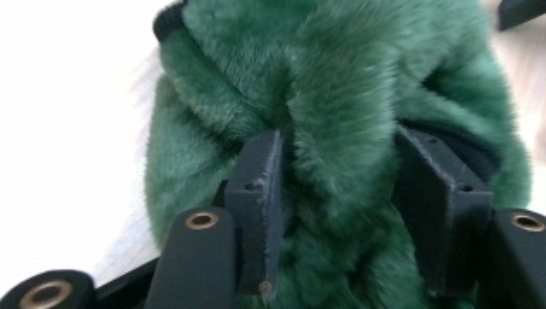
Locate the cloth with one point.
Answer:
x=348, y=69
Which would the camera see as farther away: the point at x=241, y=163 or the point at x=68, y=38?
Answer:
the point at x=68, y=38
